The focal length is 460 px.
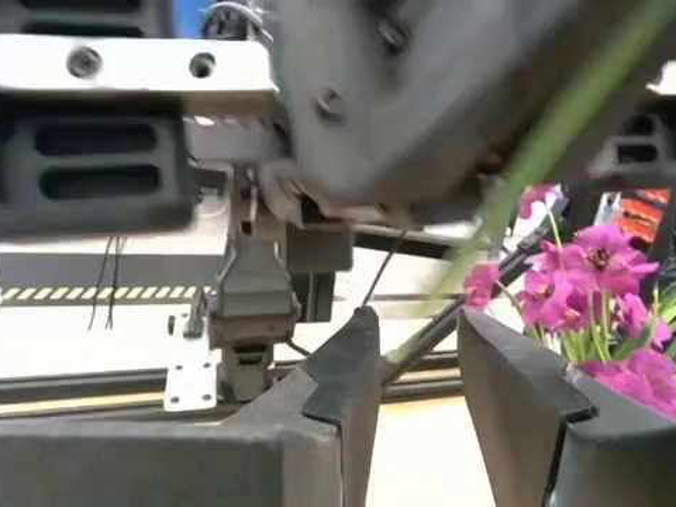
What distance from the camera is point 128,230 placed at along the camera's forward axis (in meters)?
0.086

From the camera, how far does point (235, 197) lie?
0.798ft

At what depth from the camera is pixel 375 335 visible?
92mm

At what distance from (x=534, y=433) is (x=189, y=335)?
1.813ft

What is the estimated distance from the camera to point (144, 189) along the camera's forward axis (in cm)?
9.3

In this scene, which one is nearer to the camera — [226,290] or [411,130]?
[411,130]

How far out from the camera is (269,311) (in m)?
0.442

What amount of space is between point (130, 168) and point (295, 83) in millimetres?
37

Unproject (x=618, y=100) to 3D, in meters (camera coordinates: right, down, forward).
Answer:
(0.045, -0.025, 0.069)

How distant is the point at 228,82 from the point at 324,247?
13.7cm

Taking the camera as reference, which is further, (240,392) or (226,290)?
(240,392)

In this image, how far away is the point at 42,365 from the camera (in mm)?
519

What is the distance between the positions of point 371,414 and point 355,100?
0.195 feet

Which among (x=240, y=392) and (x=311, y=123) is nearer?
(x=311, y=123)

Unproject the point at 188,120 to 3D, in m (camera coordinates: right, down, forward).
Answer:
(-0.031, -0.028, 0.098)

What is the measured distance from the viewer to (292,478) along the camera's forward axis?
0.042m

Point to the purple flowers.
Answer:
(600, 282)

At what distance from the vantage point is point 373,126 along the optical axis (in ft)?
0.264
